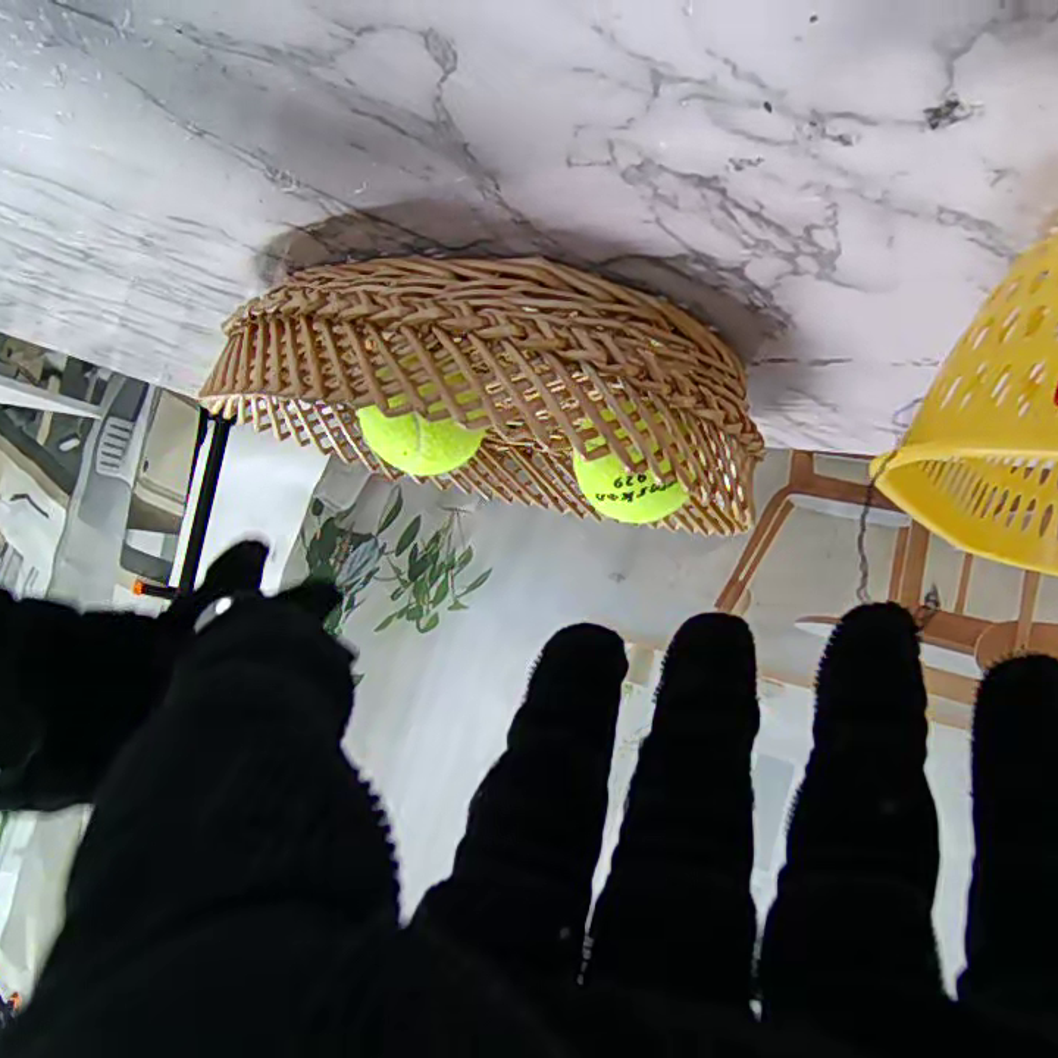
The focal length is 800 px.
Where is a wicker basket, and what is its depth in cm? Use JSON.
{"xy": [519, 347], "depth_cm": 28.0}
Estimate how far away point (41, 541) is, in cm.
178.0
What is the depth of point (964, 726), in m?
0.662
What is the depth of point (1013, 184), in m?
0.192
